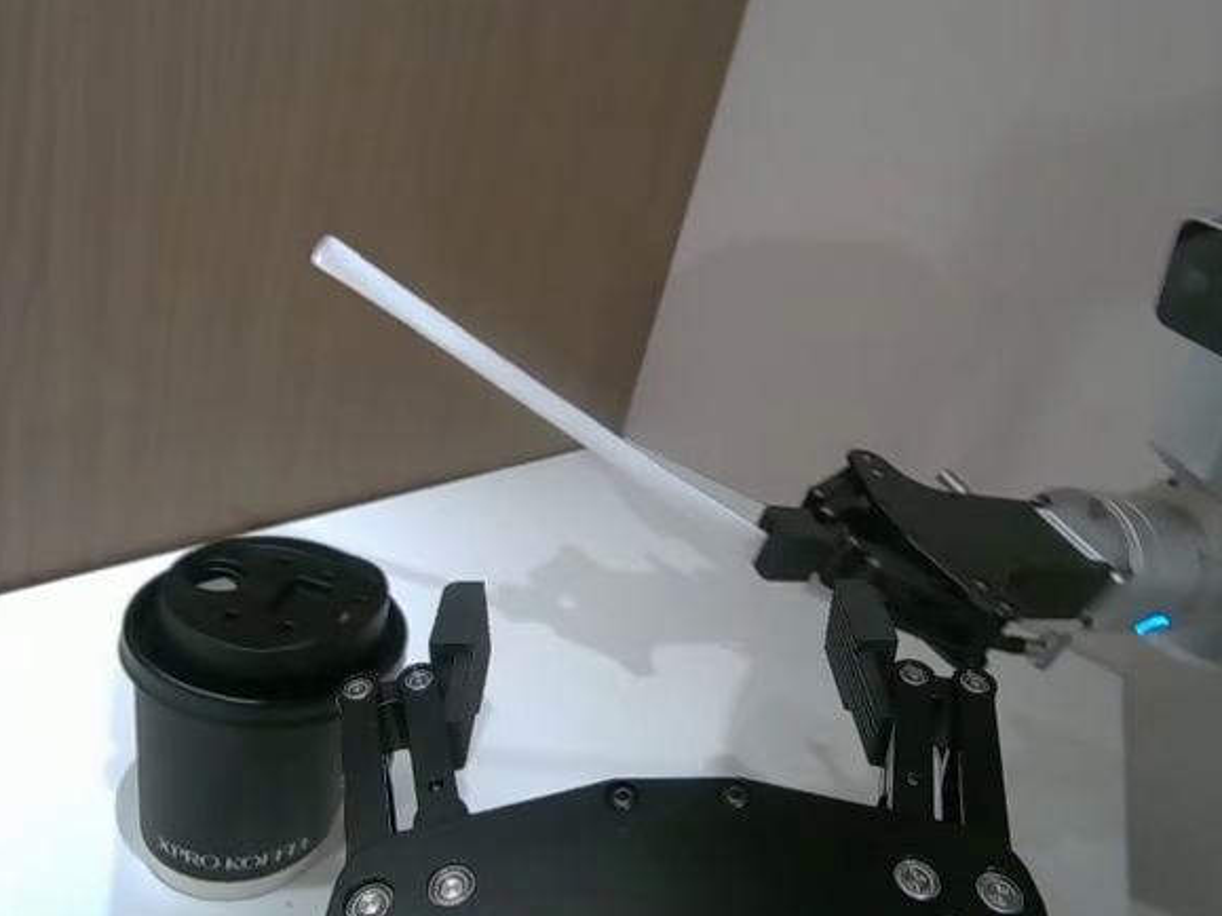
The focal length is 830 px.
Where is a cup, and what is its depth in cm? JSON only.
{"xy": [252, 710], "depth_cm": 25.0}
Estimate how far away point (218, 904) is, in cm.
28.1
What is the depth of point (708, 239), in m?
0.823
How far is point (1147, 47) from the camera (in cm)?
59.0
